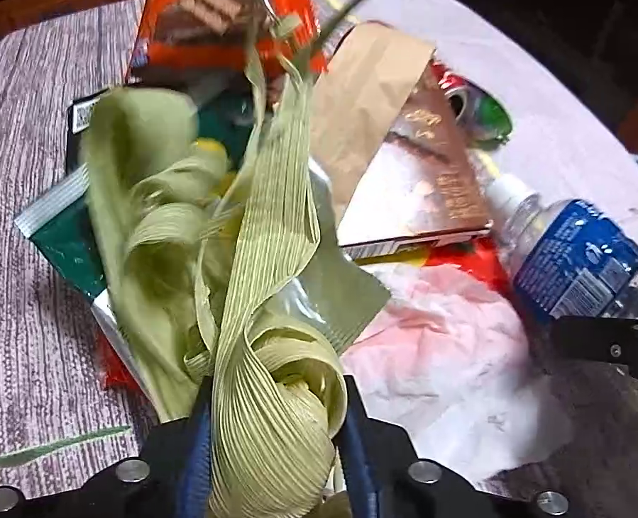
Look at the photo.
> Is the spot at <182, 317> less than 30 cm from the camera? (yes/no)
Yes.
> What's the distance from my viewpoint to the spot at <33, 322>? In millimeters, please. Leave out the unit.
183
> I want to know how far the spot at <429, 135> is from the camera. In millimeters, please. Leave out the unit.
219
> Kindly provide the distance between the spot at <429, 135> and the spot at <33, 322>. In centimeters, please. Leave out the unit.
22
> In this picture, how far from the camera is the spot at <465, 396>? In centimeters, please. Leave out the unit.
18
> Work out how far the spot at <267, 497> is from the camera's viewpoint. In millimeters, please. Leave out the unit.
92
